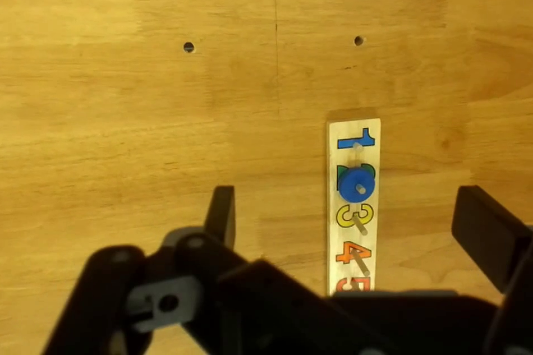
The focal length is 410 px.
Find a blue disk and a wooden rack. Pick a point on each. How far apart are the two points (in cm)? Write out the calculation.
Blue disk: at (355, 184), depth ≈ 42.3 cm
Wooden rack: at (334, 231), depth ≈ 44.7 cm
Difference across the image ≈ 5.6 cm
Depth difference = 44.7 − 42.3 = 2.4 cm
Total distance = √(difference across the image² + depth difference²) = √(5.6² + 2.4²) = 6.1 cm
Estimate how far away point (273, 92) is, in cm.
40.1
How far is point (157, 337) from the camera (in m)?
0.465
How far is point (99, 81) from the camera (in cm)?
37.4
